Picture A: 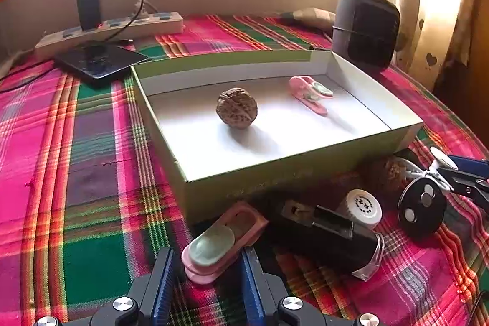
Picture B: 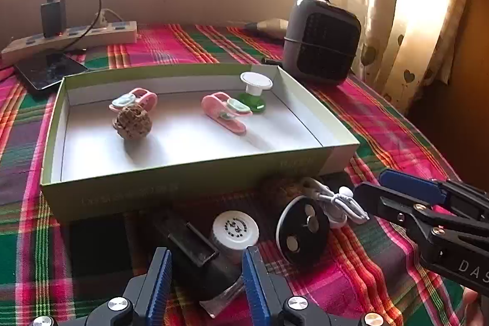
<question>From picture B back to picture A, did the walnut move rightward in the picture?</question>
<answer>Yes</answer>
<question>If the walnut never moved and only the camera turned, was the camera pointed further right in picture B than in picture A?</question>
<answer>Yes</answer>
